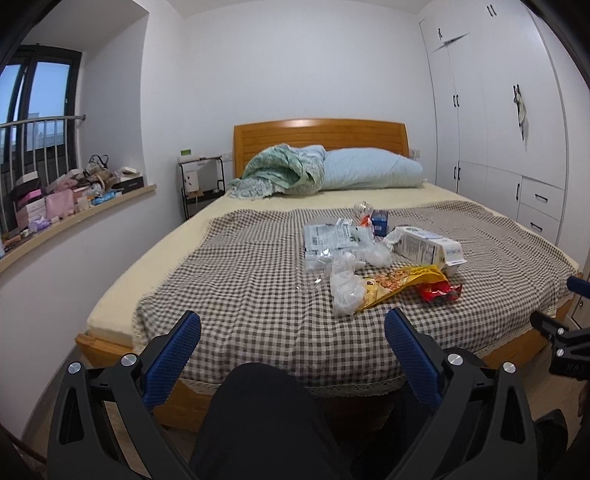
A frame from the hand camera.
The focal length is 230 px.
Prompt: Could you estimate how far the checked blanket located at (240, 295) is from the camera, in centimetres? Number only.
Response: 41.4

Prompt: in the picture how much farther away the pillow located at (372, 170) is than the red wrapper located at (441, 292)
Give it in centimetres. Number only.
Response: 109.5

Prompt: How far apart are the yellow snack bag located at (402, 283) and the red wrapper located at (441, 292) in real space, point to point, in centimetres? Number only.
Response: 8.4

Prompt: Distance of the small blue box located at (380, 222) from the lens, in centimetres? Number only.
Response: 70.3

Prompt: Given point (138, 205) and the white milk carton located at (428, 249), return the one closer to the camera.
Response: white milk carton located at (428, 249)

